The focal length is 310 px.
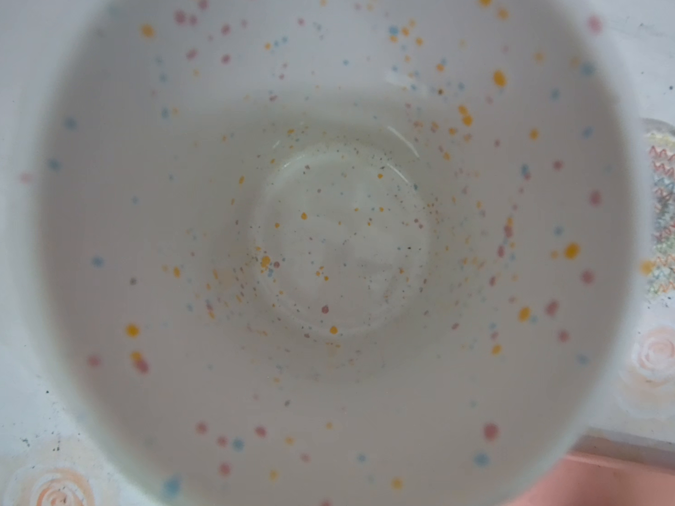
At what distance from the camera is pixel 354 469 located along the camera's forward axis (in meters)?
0.064

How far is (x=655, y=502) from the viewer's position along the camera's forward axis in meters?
0.193

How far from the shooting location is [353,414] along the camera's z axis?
0.085m

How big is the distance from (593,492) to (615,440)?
0.111ft

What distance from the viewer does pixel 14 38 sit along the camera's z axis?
186mm

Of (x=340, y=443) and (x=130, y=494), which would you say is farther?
(x=130, y=494)

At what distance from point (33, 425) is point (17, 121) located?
0.168m

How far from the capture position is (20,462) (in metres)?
0.192

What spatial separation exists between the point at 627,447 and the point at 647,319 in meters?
0.079

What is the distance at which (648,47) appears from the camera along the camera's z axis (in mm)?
189

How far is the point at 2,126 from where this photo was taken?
187 millimetres

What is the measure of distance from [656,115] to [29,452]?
0.436 m

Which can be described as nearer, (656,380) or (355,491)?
(355,491)

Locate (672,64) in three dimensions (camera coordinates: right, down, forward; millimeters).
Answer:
(223, -117, 190)

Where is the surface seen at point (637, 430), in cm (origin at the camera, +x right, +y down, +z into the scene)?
(19.7, 10.8, 19.5)

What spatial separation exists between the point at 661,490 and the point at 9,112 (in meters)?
0.458

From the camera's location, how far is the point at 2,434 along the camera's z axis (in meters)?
0.192

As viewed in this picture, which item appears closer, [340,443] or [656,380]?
[340,443]

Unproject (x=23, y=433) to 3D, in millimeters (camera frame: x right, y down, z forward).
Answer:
(-183, 99, 192)

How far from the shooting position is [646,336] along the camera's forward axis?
19.4 centimetres

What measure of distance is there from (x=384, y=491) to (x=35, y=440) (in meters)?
0.235
